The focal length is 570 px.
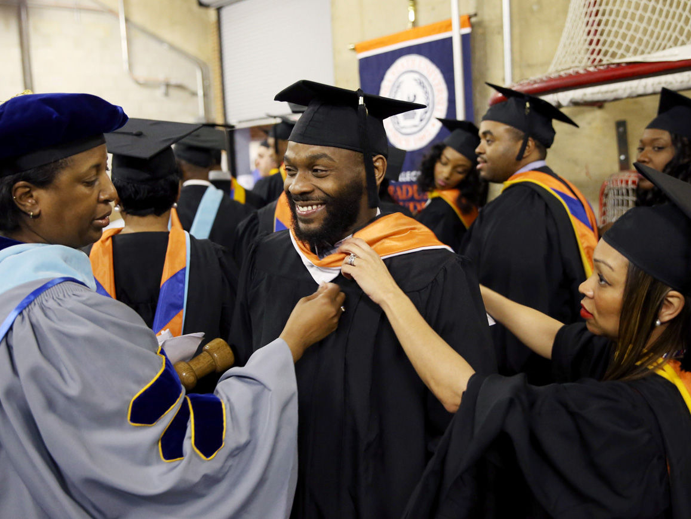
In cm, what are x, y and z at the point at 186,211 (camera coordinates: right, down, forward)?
(-107, -32, 385)

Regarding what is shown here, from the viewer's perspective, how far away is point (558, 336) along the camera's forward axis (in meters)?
1.90

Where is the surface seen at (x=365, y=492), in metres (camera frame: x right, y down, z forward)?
(0.05, 0.62, 1.51)

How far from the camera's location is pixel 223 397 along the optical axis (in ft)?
4.29

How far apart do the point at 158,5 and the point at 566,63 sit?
24.1 feet

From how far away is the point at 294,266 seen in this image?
1.79 meters

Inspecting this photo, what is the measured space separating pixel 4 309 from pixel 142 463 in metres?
0.41

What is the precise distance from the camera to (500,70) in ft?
18.3

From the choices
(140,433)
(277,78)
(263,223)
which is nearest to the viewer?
(140,433)

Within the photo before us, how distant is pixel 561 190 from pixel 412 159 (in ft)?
10.0

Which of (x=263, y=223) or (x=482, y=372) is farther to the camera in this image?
(x=263, y=223)

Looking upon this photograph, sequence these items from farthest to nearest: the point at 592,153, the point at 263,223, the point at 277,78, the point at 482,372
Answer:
1. the point at 277,78
2. the point at 592,153
3. the point at 263,223
4. the point at 482,372

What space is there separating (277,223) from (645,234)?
214 cm

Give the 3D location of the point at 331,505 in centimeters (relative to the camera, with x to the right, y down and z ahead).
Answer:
(-4, 67, 155)

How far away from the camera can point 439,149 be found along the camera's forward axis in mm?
4756

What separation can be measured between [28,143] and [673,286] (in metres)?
1.51

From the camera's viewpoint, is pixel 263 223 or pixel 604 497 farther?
pixel 263 223

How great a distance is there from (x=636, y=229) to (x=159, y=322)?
1717 millimetres

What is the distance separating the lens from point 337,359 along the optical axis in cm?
160

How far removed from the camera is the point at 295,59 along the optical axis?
8.23 m

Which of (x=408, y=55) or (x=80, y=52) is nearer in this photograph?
(x=408, y=55)

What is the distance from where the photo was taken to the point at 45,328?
1.12 m

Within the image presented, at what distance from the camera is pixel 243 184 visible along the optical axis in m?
9.30
